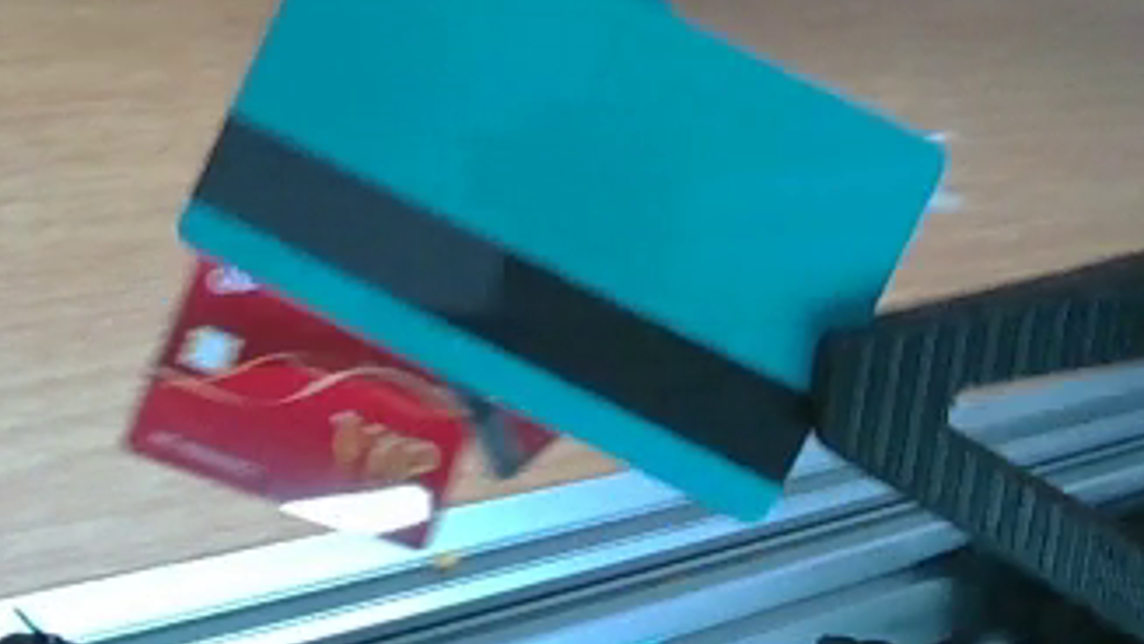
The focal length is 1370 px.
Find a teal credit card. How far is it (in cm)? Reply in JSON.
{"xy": [491, 162], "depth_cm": 16.8}
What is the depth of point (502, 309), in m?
0.17
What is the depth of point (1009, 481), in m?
0.16
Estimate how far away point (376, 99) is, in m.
0.17
